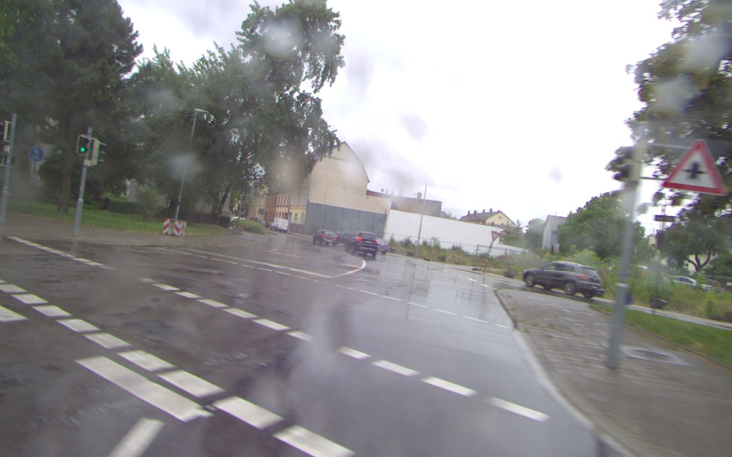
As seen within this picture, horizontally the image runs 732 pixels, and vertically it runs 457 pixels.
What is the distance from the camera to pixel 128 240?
1615 centimetres

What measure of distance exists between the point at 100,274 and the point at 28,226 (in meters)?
9.41

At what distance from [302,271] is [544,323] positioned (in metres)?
7.12

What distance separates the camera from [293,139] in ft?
134

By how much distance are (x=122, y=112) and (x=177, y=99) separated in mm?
13835

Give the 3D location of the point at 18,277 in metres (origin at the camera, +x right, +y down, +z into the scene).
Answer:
(-5.51, 0.74, 7.19)

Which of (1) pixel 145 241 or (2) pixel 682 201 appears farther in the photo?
(1) pixel 145 241

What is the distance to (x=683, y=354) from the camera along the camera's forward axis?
8.43 m

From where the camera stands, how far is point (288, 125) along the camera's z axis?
34.0m

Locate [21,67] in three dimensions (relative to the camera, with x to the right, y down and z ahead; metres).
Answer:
(-15.11, -6.76, 19.89)

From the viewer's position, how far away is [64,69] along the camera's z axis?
1976cm

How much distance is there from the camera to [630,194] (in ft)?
22.6

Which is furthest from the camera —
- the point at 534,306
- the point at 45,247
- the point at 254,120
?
the point at 254,120

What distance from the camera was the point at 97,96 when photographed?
18750 mm

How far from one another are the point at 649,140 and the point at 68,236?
15.9 m

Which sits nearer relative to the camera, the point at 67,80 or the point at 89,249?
the point at 89,249

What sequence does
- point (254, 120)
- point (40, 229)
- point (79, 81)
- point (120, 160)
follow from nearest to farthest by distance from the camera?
point (40, 229) < point (79, 81) < point (120, 160) < point (254, 120)

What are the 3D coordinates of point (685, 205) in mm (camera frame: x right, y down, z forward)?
(7390, -515, 10678)

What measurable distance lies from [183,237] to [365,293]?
14.1 m

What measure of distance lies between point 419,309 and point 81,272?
6623 millimetres

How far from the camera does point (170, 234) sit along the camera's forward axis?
2185 cm

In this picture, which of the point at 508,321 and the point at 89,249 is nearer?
the point at 508,321

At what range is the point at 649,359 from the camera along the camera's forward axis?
7217mm
